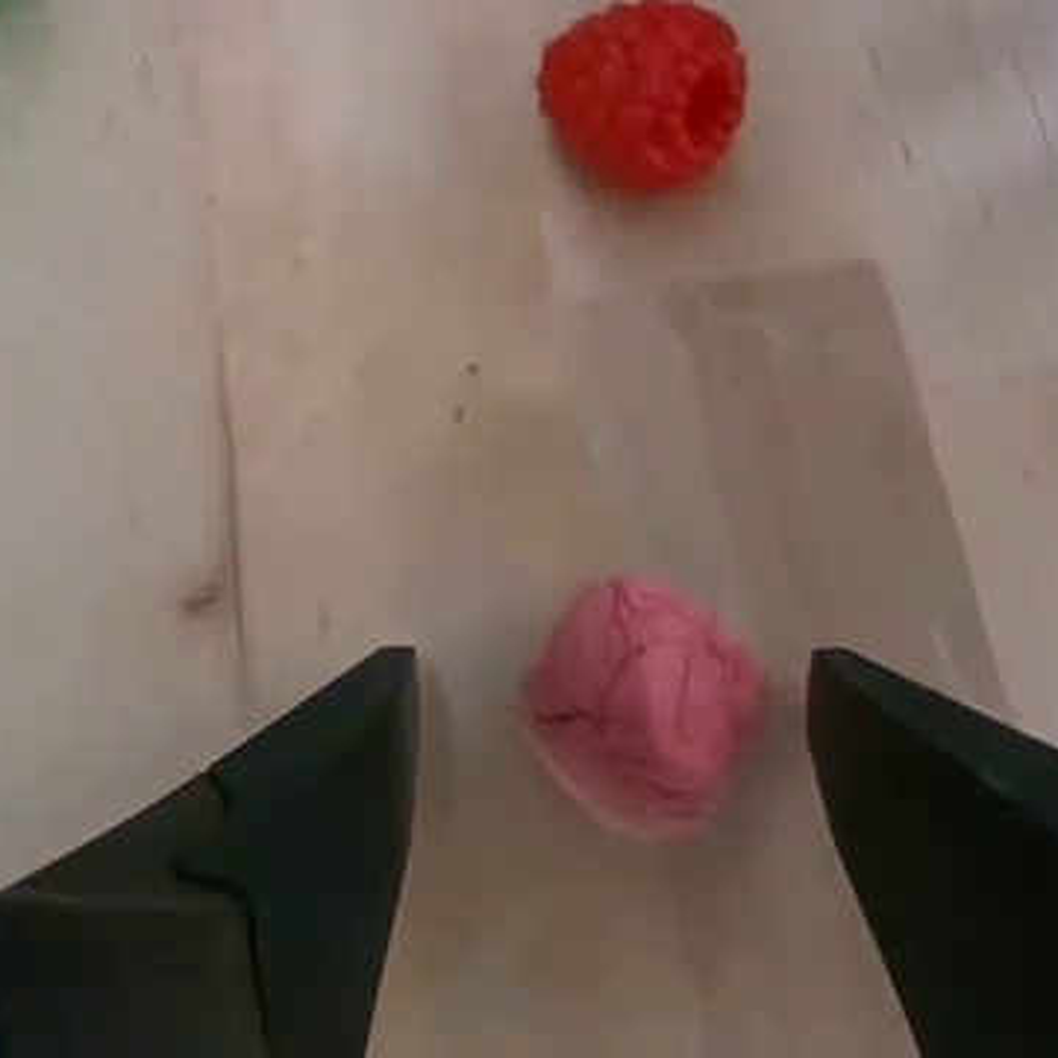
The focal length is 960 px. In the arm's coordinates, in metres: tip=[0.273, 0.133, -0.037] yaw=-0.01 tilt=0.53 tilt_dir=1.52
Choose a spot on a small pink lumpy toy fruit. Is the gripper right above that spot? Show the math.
Small pink lumpy toy fruit: at (639, 706)
Going straight down, the gripper lands at: (642, 689)
Error right in the image ≈ -0.002 m
Error up in the image ≈ -0.002 m
Image right, in the arm's axes = (cos(yaw), sin(yaw)) = (cos(-0.01), sin(-0.01)) = (1.000, -0.010)
Image up, in the arm's axes = (-sin(yaw), cos(yaw)) = (0.010, 1.000)
Move = error right × image right + error up × image up = -0.002 × (1.000, -0.010) + (-0.002) × (0.010, 1.000) = (-0.002, -0.002) m
Target = tip + move = (0.273, 0.133) + (-0.002, -0.002) = (0.271, 0.131) m
Length of the move = √((-0.002)² + (-0.002)²) = 0.003 m
Lined up (within 0.02 m)? 0.003 < 0.02, so yes
